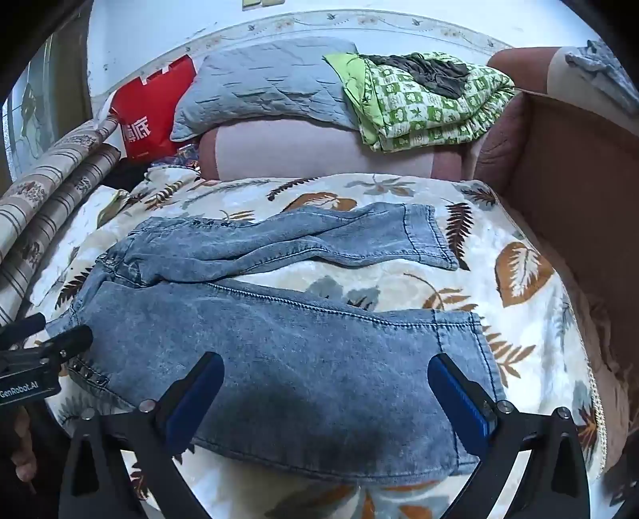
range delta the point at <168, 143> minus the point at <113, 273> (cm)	29.9
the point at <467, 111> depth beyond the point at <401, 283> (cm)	13.1
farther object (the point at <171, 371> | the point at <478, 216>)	point at <478, 216>
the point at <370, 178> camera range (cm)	57.3
